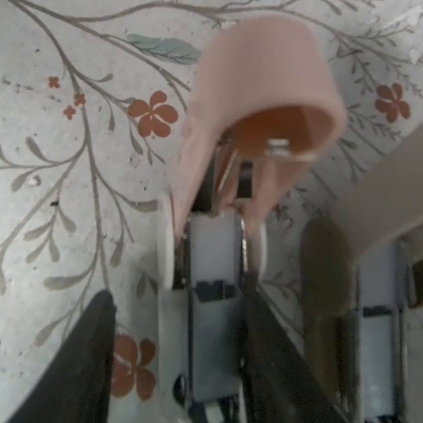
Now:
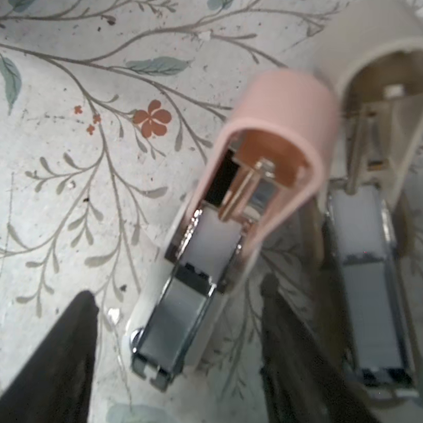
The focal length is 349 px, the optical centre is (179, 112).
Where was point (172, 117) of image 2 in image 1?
[179, 117]
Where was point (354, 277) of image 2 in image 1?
[366, 328]
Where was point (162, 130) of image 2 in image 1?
[164, 131]
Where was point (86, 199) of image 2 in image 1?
[54, 202]
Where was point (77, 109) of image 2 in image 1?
[52, 81]
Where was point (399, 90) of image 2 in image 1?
moved
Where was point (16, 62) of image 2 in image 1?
out of view
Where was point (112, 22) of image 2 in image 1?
out of view
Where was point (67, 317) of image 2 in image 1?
on the gripper
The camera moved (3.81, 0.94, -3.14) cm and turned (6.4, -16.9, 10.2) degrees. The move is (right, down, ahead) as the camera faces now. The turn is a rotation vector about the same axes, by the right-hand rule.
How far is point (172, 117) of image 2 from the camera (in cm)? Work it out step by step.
Match in image 1: (179, 117)
Lens distortion: small
Without the rotation = (179, 117) rotated by (-6.4, 16.9, -10.2) degrees = (290, 148)
Parallax in x = 290 - 172 = 118 px
Pixels from centre = 290 - 179 = 111 px
Depth = (focal length * move right - pixels from centre * move ahead) / parallax = (349 * 3.81 - 111 * (-3.14)) / 118 = (1329.69 - (-348.54)) / 118 = 1678.23 / 118 = 14.2 cm
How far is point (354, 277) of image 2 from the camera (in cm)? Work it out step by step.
Match in image 1: (366, 328)
Lens distortion: small, but non-square pixels can throw off triangulation
Estimated depth ~ 10.3 cm
